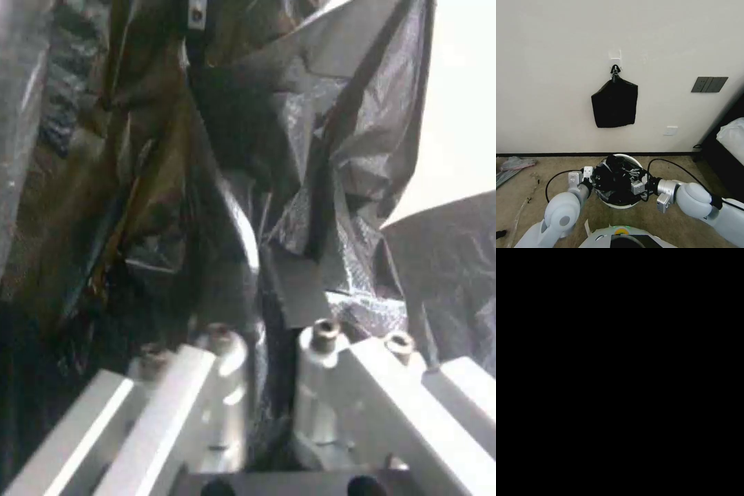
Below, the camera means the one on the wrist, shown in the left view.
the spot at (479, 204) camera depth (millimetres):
398
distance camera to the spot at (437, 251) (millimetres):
409
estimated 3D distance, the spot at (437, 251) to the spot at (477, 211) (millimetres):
52
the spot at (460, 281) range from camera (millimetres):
390
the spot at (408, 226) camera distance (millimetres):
435
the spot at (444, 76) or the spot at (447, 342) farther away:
spot at (444, 76)
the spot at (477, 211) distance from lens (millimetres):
397
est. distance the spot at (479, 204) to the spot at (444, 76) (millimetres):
185
